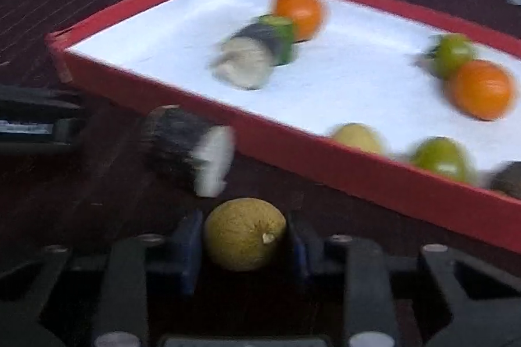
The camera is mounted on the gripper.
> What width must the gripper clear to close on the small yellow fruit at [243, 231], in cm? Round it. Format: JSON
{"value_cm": 2}
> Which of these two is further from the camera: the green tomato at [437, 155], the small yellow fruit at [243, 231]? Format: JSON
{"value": "green tomato"}
